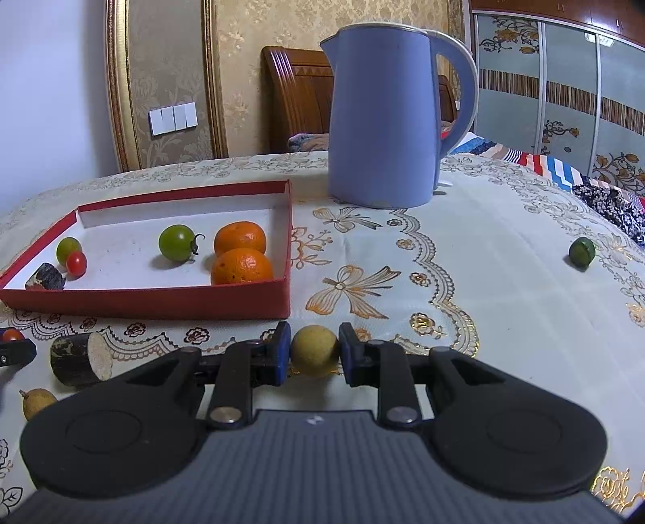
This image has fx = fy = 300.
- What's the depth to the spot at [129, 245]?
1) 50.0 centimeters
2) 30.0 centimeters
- 2
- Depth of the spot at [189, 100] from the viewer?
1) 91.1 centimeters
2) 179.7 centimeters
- 1
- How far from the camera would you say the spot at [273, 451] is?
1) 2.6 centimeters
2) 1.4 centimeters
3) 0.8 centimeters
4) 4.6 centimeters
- 4
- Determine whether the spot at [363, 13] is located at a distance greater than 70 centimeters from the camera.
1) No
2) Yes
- 2
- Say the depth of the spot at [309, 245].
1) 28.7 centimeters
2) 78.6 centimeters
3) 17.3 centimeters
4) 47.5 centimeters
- 1
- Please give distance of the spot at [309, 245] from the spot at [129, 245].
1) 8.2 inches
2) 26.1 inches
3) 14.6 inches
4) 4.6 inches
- 1
